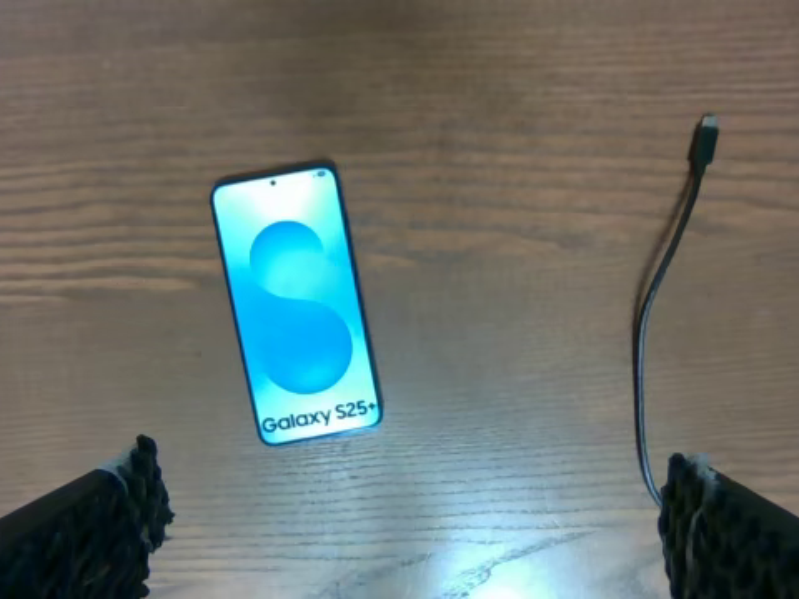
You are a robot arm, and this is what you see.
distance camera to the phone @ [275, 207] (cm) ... 31
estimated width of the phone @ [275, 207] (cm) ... 7
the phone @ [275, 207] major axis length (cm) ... 16
